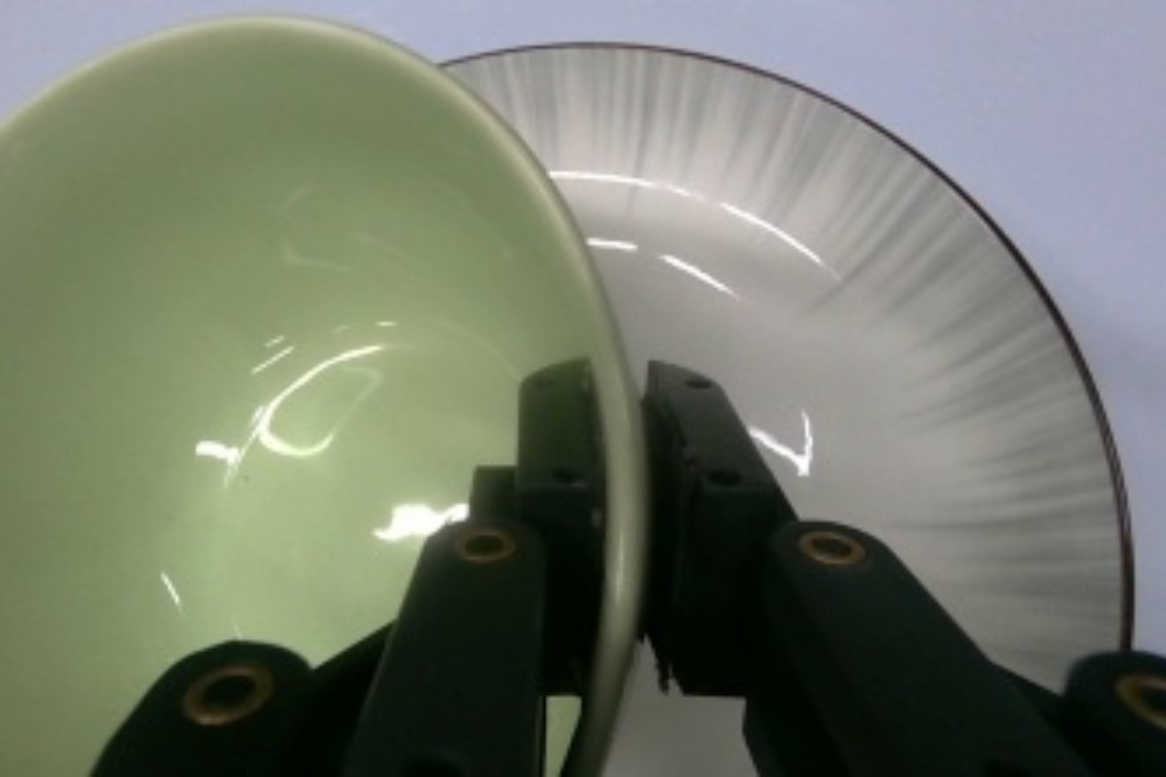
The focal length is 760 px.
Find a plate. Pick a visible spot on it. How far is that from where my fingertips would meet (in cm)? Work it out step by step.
Where the fingertips would meet: pixel (598, 435), depth ≈ 11.2 cm
Plate: pixel (814, 278), depth ≈ 15.1 cm
Ahead = object depth − fingertip depth = 15.1 − 11.2 = 3.9 cm
Right of the fingertips ≈ 4.6 cm
Down from the fingertips ≈ -2.9 cm
Straight-line distance = √(ahead² + right² + down²) = √(3.9² + 4.6² + (-2.9)²) = 6.7 cm
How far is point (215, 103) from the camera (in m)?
0.125
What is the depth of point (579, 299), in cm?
8.6
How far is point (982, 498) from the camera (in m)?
0.129
